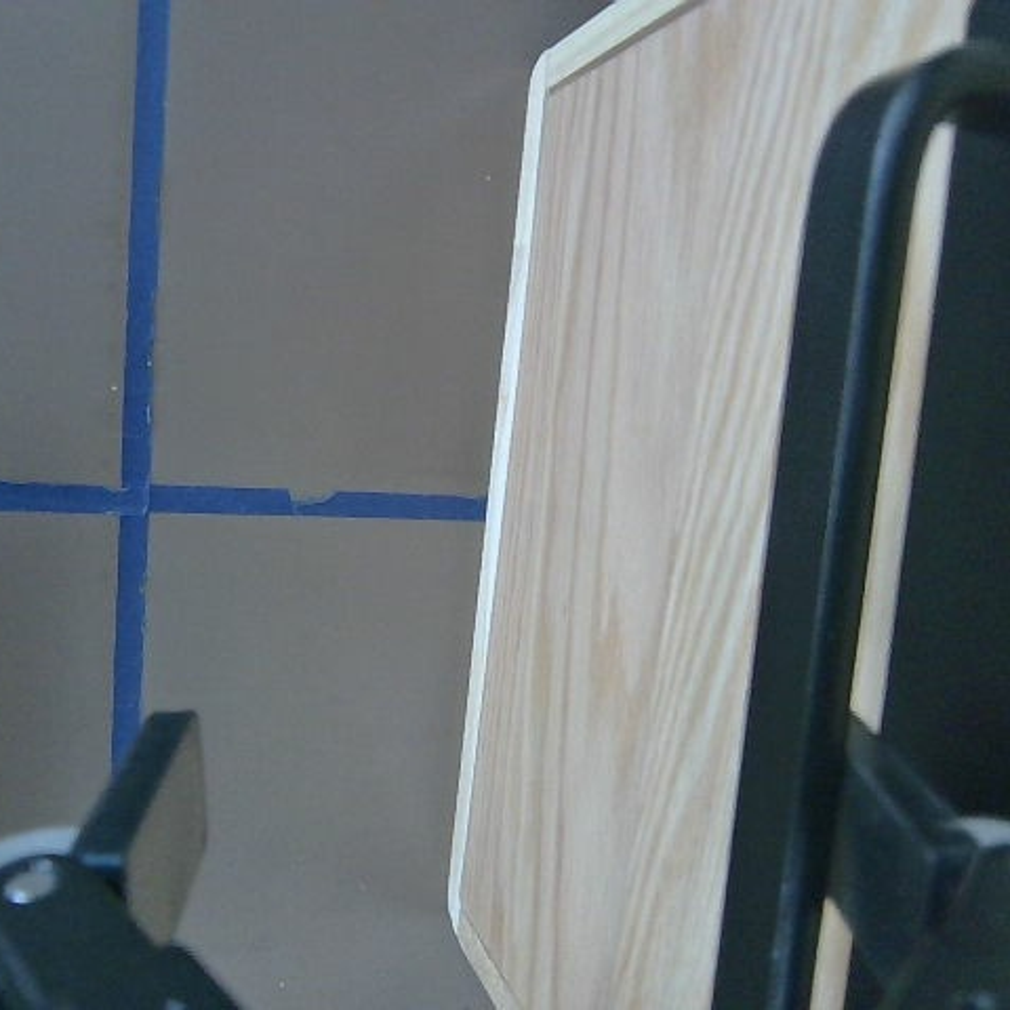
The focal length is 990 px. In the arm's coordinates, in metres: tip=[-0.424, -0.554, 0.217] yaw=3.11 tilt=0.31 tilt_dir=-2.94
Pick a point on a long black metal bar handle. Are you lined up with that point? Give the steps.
Long black metal bar handle: pixel (979, 85)
Spot straight below the gripper: (299, 538)
Offset right in the picture ≈ 0.057 m
Offset up in the picture ≈ 0.096 m
Picture right, in the arm's axes = (cos(yaw), sin(yaw)) = (cos(3.11), sin(3.11)) = (-1.000, 0.032)
Picture up, in the arm's axes = (-sin(yaw), cos(yaw)) = (-0.032, -1.000)
Move = offset right × picture right + offset up × picture up = 0.057 × (-1.000, 0.032) + 0.096 × (-0.032, -1.000) = (-0.060, -0.094) m
Goal = tip + move = (-0.424, -0.554) + (-0.060, -0.094) = (-0.484, -0.648) m
Length of the move = √((-0.060)² + (-0.094)²) = 0.112 m
Lined up (within 0.02 m)? 0.112 ≥ 0.02, so no
